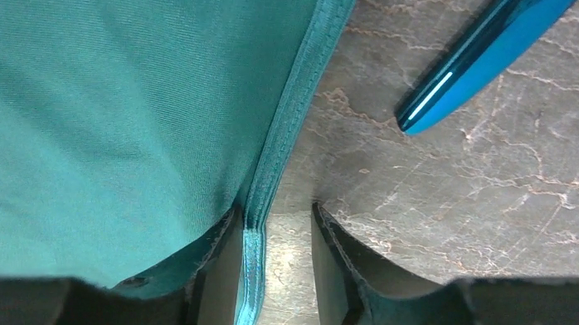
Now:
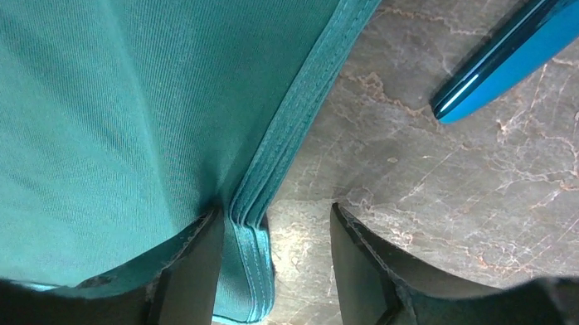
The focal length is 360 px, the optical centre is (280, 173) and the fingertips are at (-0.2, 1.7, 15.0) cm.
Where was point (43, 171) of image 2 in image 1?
[21, 193]
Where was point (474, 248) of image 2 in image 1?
[452, 253]
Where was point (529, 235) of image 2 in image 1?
[504, 238]
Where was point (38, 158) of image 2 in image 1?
[15, 181]
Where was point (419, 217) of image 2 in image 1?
[395, 225]
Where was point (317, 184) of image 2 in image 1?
[293, 197]
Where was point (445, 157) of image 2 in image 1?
[414, 167]
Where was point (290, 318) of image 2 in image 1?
out of view
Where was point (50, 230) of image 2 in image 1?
[30, 251]
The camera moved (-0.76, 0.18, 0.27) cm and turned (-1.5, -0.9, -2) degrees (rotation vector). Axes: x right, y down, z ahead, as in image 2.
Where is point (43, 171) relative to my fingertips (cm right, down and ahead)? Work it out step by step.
In image 1: (21, 193)
Lens distortion: small
Corrected for the turn = (21, 193) rotated by (1.5, 0.9, 2) degrees = (29, 175)
Disparity in x = 29 - 43 = -14 px
Pixels from centre = 29 - 280 = -251 px
Depth = (focal length * move right - pixels from centre * move ahead) / disparity = (360 * (-0.76) - (-251) * 0.27) / (-14) = (-273.6 - (-67.77)) / (-14) = -205.83 / (-14) = 14.7 cm
Right of the camera = (x - centre x) * depth / focal length = (43 - 280) * 14.7 / 360 = -9.7 cm
Down from the camera = (y - centre y) * depth / focal length = (171 - 173) * 14.7 / 360 = -0.1 cm
From the fingertips = (right, down, depth) - fingertips = (-9.7, -0.1, 14.7) - (-0.2, 1.7, 15.0) = (-9.5, -1.8, -0.3) cm
Between the fingers? no
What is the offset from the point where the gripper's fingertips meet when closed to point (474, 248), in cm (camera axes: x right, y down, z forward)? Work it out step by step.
In image 1: (452, 253)
Lens distortion: small
Corrected for the turn = (452, 253) rotated by (1.5, 0.9, 2) degrees = (455, 250)
Disparity in x = 455 - 474 = -19 px
Pixels from centre = 455 - 280 = 175 px
Depth = (focal length * move right - pixels from centre * move ahead) / disparity = (360 * (-0.76) - 175 * 0.27) / (-19) = (-273.6 - 47.25) / (-19) = -320.85 / (-19) = 16.9 cm
Right of the camera = (x - centre x) * depth / focal length = (474 - 280) * 16.9 / 360 = 9.1 cm
Down from the camera = (y - centre y) * depth / focal length = (248 - 173) * 16.9 / 360 = 3.5 cm
From the fingertips = (right, down, depth) - fingertips = (9.1, 3.5, 16.9) - (-0.2, 1.7, 15.0) = (9.3, 1.8, 1.9) cm
Between the fingers? no
